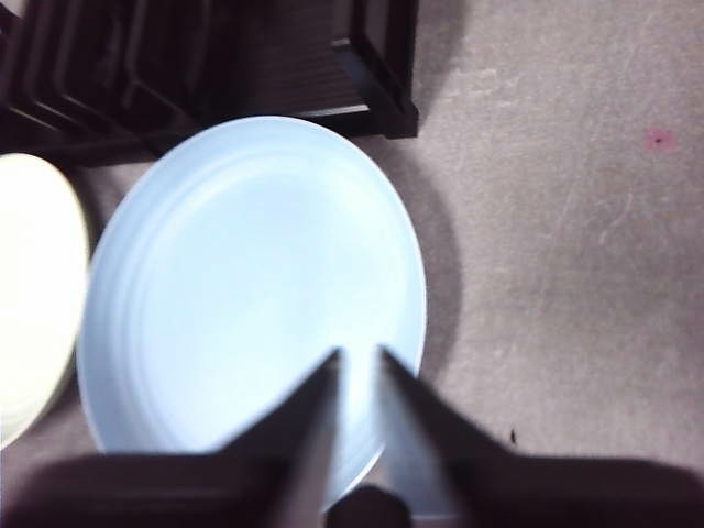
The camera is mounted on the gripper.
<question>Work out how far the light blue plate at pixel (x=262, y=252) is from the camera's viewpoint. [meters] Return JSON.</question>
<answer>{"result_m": 0.272}</answer>
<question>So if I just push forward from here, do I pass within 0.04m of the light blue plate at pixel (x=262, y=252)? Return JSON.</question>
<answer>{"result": false}</answer>
